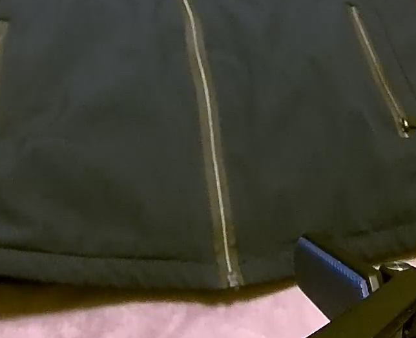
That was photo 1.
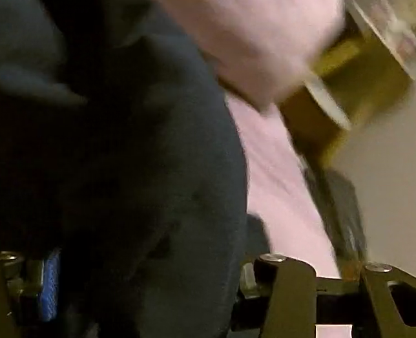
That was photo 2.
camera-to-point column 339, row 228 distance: 199.4cm
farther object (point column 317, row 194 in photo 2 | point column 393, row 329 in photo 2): point column 317, row 194 in photo 2
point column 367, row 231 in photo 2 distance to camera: 215.6cm
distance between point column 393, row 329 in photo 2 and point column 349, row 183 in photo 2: 229.9cm
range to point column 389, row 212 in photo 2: 210.9cm
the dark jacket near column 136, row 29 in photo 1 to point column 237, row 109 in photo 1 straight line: 11.6cm
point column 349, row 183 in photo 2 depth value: 227.9cm
